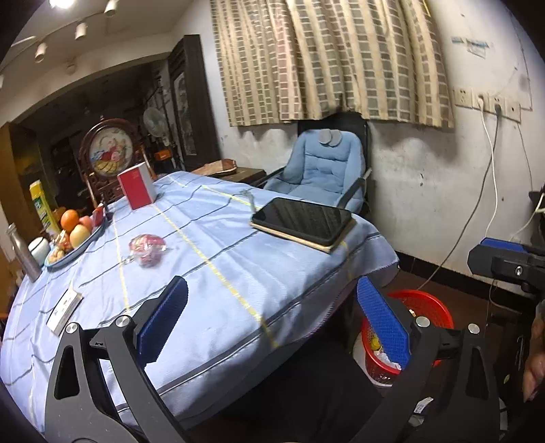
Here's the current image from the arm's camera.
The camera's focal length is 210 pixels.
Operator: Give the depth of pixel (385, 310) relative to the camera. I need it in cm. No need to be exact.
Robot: about 8 cm
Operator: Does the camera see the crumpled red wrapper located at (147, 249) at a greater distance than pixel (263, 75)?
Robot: nope
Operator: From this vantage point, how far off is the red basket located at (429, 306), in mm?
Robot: about 349 mm
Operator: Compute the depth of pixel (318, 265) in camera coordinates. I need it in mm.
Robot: about 258 mm
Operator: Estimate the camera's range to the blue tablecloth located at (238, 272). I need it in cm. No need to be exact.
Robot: about 28 cm
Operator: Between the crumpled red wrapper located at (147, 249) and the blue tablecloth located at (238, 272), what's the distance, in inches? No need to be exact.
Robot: about 7 in
